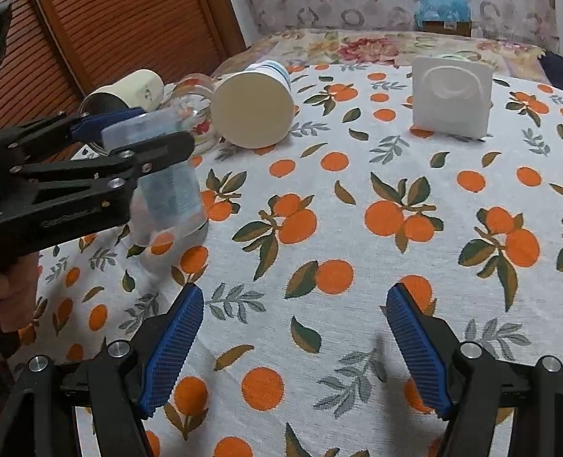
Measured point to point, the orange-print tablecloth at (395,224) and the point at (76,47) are 103.8 cm apart.
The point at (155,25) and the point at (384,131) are 113.1 cm apart.
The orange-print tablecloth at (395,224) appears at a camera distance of 17.2 cm.
